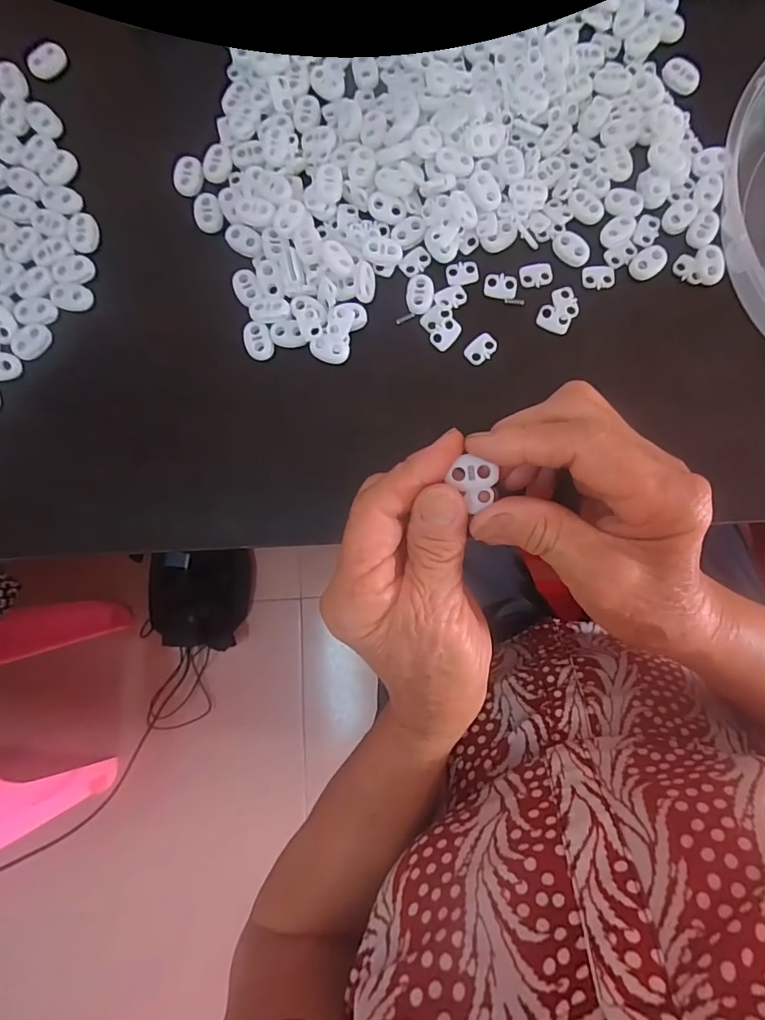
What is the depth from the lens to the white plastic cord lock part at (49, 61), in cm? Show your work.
Edges: (26, 61), (68, 61)
Real span across the line of sight ≈ 2.5 cm
Span in the image = 68 − 26 = 42 px
Focal length ≈ 480 px
Distance = focal length × real span / span in the image = 480 × 2.5 / 42 = 28.6 cm
